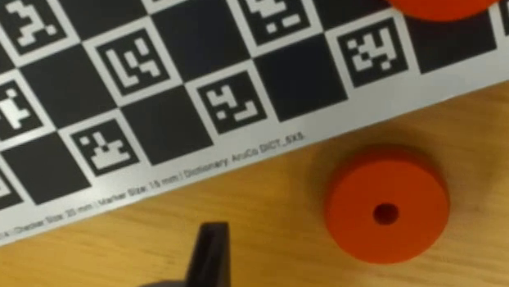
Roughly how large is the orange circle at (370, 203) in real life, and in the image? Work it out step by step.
True size: about 3.6 cm
Opposite edges: (323, 203), (450, 203)
Apparent size = 450 - 323 = 127 px
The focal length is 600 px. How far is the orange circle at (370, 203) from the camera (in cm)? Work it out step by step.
Depth = focal length * true size / apparent size = 600 * 3.6 / 127 = 17.0 cm
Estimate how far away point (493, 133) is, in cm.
17.3
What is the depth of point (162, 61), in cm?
16.1
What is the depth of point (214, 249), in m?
0.137
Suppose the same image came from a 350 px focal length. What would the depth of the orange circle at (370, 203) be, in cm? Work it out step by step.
Depth = focal length * true size / apparent size = 350 * 3.6 / 127 = 9.9 cm
